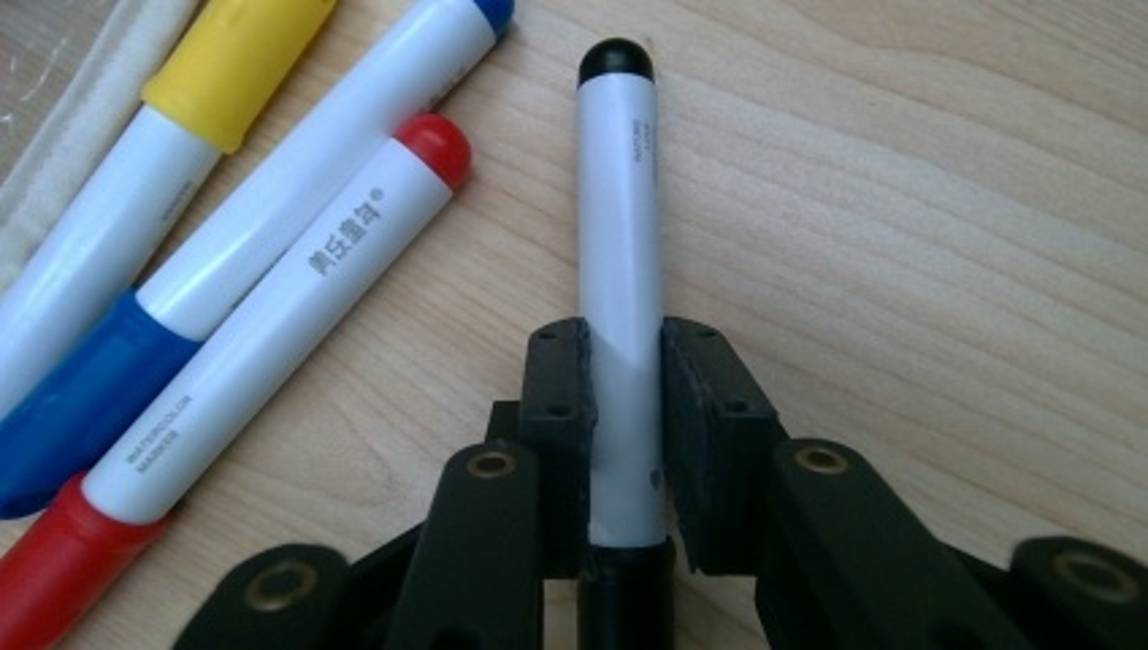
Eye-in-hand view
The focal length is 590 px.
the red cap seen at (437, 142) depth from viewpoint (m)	0.107
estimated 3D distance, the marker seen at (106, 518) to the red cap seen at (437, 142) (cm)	8.6
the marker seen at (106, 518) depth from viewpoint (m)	0.100
